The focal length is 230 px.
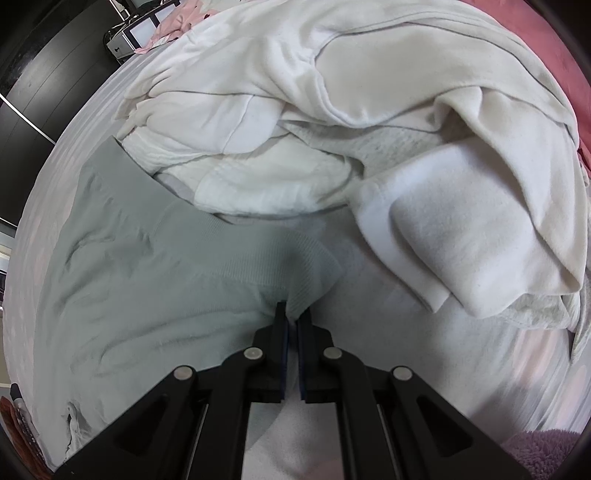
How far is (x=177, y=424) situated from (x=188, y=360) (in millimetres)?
87

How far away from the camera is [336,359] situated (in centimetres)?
7.2

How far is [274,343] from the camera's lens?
83mm

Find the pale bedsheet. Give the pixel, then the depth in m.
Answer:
(406, 351), 0.100 m

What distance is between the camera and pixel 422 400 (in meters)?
0.053

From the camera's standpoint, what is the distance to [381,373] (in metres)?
0.069

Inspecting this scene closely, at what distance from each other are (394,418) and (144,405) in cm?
7.9

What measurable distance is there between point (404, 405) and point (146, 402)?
0.080 m

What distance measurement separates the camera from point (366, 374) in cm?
6.4

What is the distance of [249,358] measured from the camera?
74 mm

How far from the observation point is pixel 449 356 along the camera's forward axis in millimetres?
91

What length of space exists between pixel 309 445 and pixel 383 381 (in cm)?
7.4

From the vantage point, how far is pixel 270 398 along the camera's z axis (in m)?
0.066

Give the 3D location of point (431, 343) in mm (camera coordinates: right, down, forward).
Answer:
(74, 50, 96)

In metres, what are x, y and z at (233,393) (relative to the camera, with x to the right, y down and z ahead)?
(-0.018, 0.043, 0.057)
